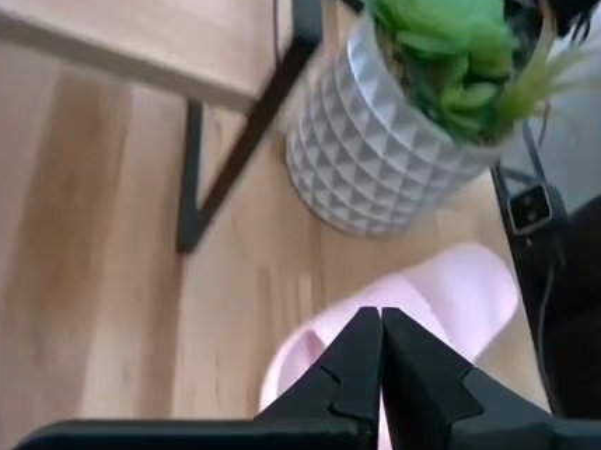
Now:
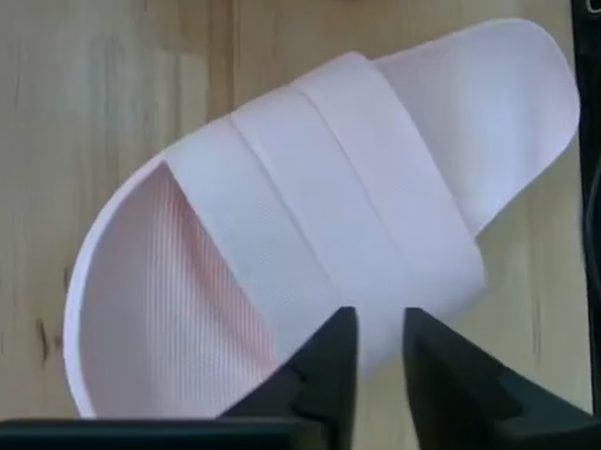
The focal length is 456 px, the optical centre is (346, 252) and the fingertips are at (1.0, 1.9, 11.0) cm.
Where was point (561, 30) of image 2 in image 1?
[501, 242]
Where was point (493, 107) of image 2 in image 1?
[467, 295]
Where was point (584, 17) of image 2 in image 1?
[514, 235]
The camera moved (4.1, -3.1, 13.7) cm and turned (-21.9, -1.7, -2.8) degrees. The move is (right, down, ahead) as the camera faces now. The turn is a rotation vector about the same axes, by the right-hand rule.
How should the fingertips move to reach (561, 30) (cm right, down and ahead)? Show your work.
In image 1: (501, 242)
Lens distortion: small, but there's too little parallax to triangulate reliably
Depth by eye ~ 27.9 cm
Right of the camera ~ 13.3 cm
Down from the camera ~ -13.8 cm
From the fingertips = (right, down, depth) - fingertips = (13.3, -13.8, 27.9) - (1.0, 1.9, 11.0) = (12.3, -15.7, 16.9) cm
Is that point where the fingertips would close? no
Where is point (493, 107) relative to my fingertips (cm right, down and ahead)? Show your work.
In image 1: (467, 295)
Lens distortion: small, but there's too little parallax to triangulate reliably
Depth by eye ~ 17.9 cm
Right of the camera = (x - centre x) * depth / focal length = (493 - 346) * 17.9 / 456 = 5.8 cm
Down from the camera = (y - centre y) * depth / focal length = (107 - 252) * 17.9 / 456 = -5.7 cm
From the fingertips = (right, down, depth) - fingertips = (5.8, -5.7, 17.9) - (1.0, 1.9, 11.0) = (4.8, -7.6, 6.9) cm
Is that point where the fingertips would close? no
